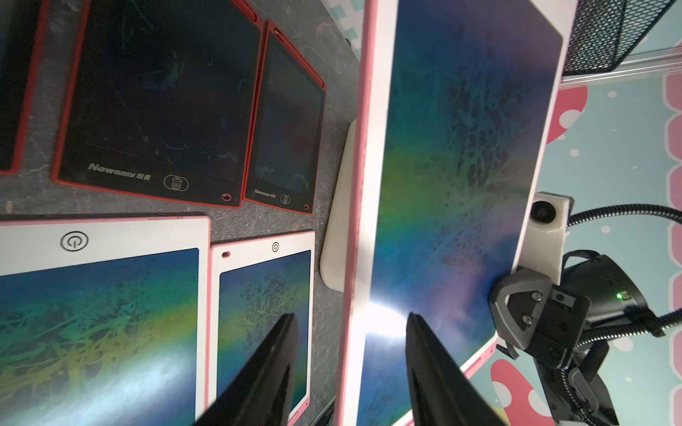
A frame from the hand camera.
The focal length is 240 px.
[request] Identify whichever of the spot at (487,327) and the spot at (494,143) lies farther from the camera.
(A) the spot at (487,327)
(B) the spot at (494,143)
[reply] A
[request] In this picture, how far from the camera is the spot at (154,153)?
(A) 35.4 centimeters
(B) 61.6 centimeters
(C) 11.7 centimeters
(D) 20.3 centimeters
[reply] D
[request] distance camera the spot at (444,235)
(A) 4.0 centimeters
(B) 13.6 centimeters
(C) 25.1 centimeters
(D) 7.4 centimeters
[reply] B
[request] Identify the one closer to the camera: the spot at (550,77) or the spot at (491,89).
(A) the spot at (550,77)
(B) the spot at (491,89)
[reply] B
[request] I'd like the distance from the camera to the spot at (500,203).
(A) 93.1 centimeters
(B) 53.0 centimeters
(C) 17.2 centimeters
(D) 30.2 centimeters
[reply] C
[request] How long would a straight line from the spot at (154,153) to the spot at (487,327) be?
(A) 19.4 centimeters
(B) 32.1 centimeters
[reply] B
